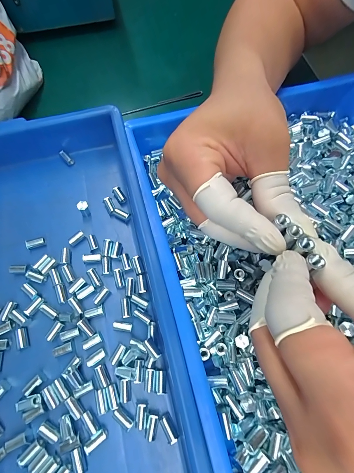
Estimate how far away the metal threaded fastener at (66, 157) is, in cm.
27.8
